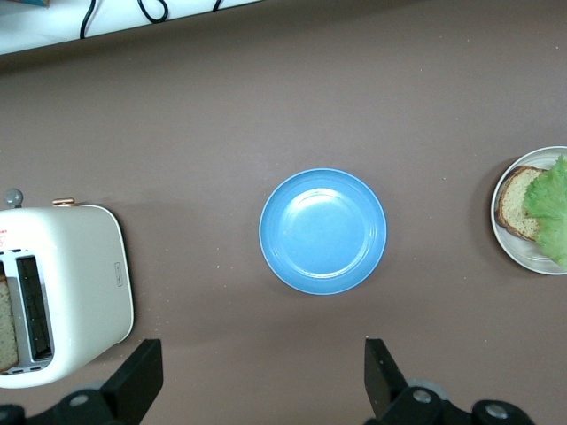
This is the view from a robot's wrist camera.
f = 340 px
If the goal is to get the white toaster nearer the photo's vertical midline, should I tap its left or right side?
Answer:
Left
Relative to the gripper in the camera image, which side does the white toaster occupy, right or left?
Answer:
Left
